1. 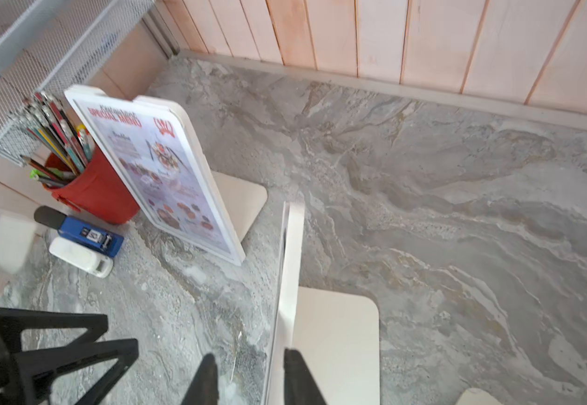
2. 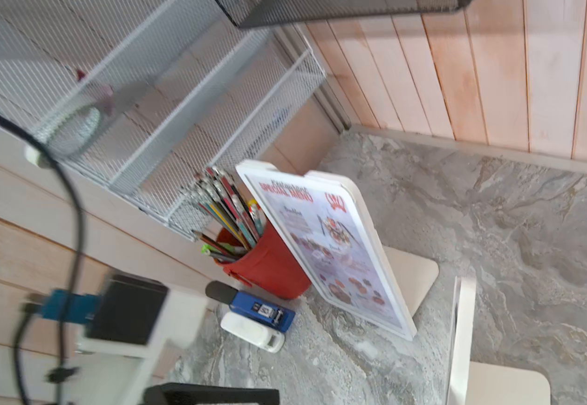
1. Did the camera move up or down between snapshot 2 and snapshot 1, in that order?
down
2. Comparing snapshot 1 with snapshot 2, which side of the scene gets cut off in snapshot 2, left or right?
right
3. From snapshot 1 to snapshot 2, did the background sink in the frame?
yes
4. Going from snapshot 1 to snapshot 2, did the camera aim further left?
yes
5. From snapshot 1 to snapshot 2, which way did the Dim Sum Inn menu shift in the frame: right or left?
right
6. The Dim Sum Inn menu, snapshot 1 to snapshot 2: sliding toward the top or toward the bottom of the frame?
toward the bottom
